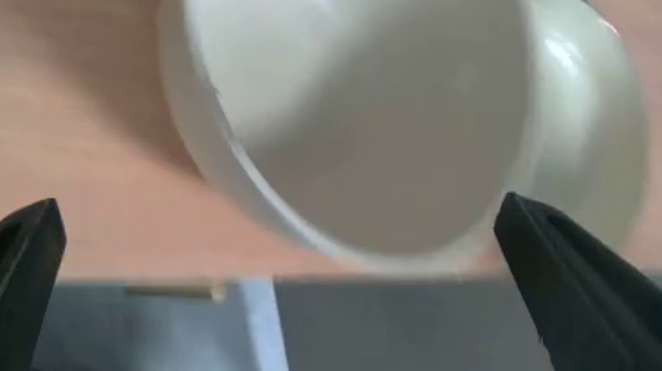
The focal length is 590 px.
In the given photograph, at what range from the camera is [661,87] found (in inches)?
18.56

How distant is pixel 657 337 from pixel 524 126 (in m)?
0.146

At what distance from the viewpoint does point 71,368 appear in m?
0.869

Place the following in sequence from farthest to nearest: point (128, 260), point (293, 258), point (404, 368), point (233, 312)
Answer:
point (233, 312) > point (404, 368) > point (293, 258) > point (128, 260)

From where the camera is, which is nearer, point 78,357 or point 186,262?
point 186,262

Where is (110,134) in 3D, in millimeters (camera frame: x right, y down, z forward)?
(-75, -18, 195)

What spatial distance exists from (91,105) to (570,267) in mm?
155

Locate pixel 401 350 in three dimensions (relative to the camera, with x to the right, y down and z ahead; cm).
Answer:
(9.2, 21.9, 78.3)

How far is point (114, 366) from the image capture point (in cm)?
91.5

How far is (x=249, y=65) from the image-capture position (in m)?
0.238

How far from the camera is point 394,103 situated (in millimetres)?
251

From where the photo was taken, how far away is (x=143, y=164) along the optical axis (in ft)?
0.658

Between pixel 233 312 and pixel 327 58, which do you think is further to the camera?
pixel 233 312

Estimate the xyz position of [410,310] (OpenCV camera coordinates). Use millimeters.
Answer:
(100, 161, 764)

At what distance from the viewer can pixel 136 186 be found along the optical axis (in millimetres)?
198

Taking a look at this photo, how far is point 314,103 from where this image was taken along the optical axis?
0.838 feet

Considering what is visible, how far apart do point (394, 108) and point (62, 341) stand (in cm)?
80.6

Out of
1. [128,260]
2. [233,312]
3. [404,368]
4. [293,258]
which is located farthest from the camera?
[233,312]

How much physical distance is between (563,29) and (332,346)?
0.650m

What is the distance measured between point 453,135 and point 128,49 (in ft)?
0.409

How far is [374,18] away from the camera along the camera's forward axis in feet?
0.823

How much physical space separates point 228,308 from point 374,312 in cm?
34.2
